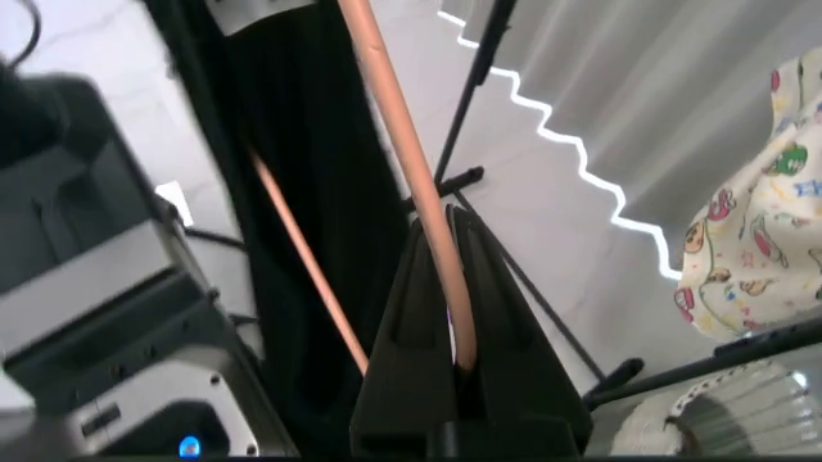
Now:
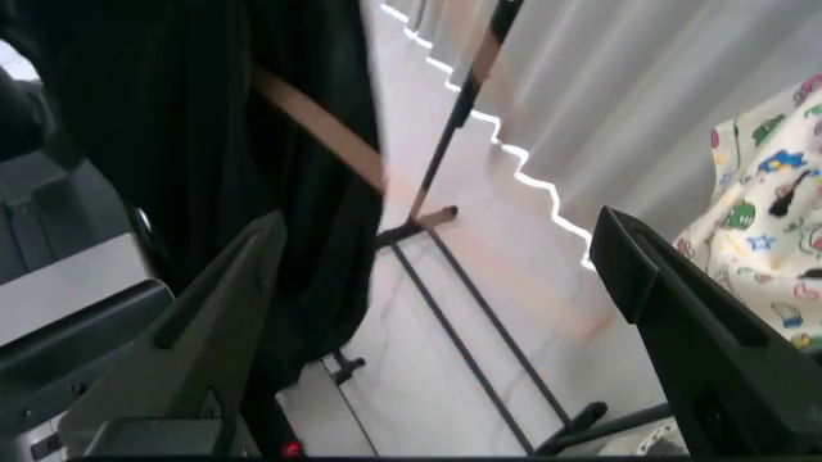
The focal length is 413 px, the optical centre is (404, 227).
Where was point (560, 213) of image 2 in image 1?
[588, 169]
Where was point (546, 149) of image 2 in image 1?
[570, 103]
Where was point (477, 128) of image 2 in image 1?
[496, 85]
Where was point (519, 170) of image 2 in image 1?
[543, 125]
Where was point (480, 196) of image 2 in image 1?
[506, 156]
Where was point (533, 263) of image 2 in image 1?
[563, 221]
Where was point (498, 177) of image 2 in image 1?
[524, 133]
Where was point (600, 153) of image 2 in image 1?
[631, 101]
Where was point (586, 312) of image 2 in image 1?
[620, 268]
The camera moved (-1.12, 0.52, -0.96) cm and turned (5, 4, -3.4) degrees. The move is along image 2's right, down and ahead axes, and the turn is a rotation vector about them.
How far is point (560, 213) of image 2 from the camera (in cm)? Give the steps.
In image 1: (588, 169)
Lens distortion: small
Corrected for the turn = (588, 169) rotated by (-5, -4, 3.4) degrees = (555, 216)
Parallax in x = 555 − 560 = -5 px, too small to triangulate
Depth ≈ 147.2 cm
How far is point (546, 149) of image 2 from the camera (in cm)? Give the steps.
In image 1: (570, 103)
Lens distortion: small
Corrected for the turn = (570, 103) rotated by (-5, -4, 3.4) degrees = (540, 153)
Parallax in x = 540 − 546 = -6 px, too small to triangulate
Depth ≈ 147.1 cm
